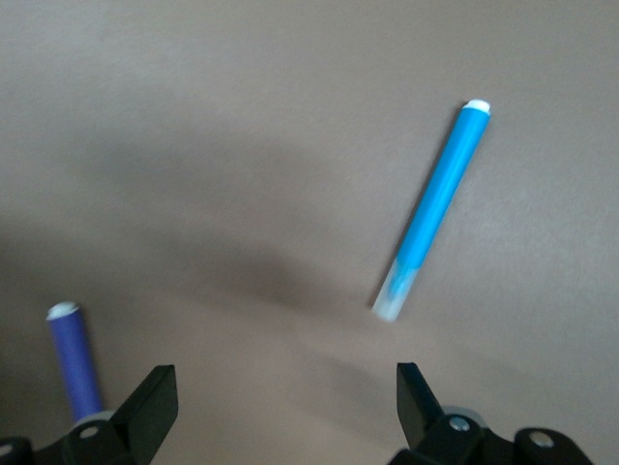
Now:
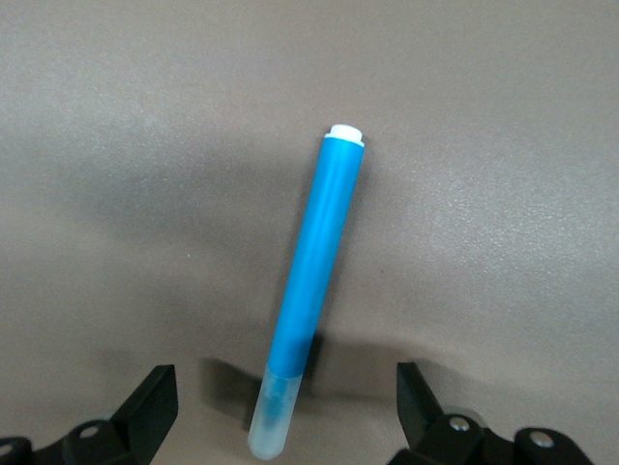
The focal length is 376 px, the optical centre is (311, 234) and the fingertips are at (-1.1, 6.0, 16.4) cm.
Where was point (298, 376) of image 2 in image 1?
[417, 269]
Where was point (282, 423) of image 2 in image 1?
[400, 300]
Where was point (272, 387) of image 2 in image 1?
[399, 273]
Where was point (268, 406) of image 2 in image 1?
[394, 286]
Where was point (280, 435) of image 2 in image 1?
[397, 307]
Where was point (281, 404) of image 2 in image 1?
[401, 287]
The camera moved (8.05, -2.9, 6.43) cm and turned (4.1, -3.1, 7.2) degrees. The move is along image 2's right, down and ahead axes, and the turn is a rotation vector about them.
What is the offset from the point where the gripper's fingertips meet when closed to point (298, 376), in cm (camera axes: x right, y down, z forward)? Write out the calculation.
In image 1: (417, 269)
Lens distortion: small
Corrected for the turn = (417, 269) rotated by (-4.1, 3.1, -7.2) degrees = (446, 282)
Shift in x = 446 − 298 = 148 px
Pixels from centre = 446 − 311 = 135 px
Depth = (focal length × move right − pixels from centre × move ahead) ÷ shift = (376 × 8.05 − 135 × 6.43) ÷ 148 = (3026.8 − 868.05) ÷ 148 = 2158.75 ÷ 148 = 14.6 cm
Right of the camera = (x − centre x) × depth ÷ focal length = (298 − 311) × 14.6 ÷ 376 = -0.5 cm
Down from the camera = (y − centre y) × depth ÷ focal length = (376 − 234) × 14.6 ÷ 376 = 5.5 cm
Offset = (right, down, depth) − fingertips = (-0.5, 5.5, 14.6) − (-1.1, 6.0, 16.4) = (0.6, -0.5, -1.8) cm
Between the fingers? yes
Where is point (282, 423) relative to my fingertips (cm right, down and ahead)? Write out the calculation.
In image 1: (400, 300)
Lens distortion: small
Corrected for the turn = (400, 300) rotated by (-4.1, 3.1, -7.2) degrees = (433, 316)
Shift in x = 433 − 282 = 151 px
Pixels from centre = 433 − 311 = 122 px
Depth = (focal length × move right − pixels from centre × move ahead) ÷ shift = (376 × 8.05 − 122 × 6.43) ÷ 151 = (3026.8 − 784.46) ÷ 151 = 2242.34 ÷ 151 = 14.8 cm
Right of the camera = (x − centre x) × depth ÷ focal length = (282 − 311) × 14.8 ÷ 376 = -1.1 cm
Down from the camera = (y − centre y) × depth ÷ focal length = (423 − 234) × 14.8 ÷ 376 = 7.4 cm
Offset = (right, down, depth) − fingertips = (-1.1, 7.4, 14.8) − (-1.1, 6.0, 16.4) = (0.0, 1.4, -1.6) cm
Between the fingers? maybe
